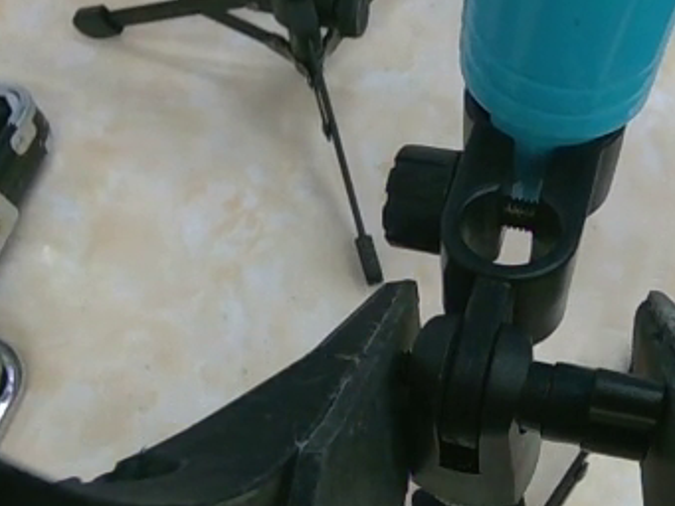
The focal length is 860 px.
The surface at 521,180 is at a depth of 13.5 cm.
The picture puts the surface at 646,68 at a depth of 11.7 cm.
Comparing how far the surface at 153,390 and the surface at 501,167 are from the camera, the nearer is the surface at 501,167.
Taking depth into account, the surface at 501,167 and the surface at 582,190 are 1.3 cm apart.
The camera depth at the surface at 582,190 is 12.9 cm.
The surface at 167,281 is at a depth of 38.6 cm.
